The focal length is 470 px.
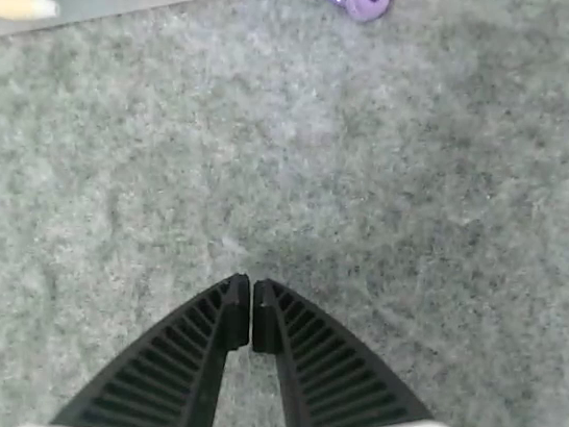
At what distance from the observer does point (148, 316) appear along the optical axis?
0.16 m

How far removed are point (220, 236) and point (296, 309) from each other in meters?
0.05

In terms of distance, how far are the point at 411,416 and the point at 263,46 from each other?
0.13 m

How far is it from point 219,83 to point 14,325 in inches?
4.23

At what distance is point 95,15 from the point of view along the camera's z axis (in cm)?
16.6

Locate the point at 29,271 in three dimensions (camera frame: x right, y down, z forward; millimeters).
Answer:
(-86, 20, 159)

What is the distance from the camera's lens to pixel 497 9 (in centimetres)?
16.5

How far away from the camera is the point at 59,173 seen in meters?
0.16

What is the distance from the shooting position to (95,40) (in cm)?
16.8

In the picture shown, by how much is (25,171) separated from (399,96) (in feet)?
0.43

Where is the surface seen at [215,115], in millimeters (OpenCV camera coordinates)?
(-24, -34, 164)

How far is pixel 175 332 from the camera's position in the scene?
4.18 inches

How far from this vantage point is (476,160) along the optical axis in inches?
6.32

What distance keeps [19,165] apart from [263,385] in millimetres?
113

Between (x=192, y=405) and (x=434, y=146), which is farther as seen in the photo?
(x=434, y=146)

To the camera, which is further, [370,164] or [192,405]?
[370,164]

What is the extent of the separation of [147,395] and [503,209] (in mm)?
125

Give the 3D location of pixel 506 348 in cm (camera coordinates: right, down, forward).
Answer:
(7.1, 4.3, 15.4)

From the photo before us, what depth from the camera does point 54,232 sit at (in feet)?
0.53

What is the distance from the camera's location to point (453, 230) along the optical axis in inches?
6.23
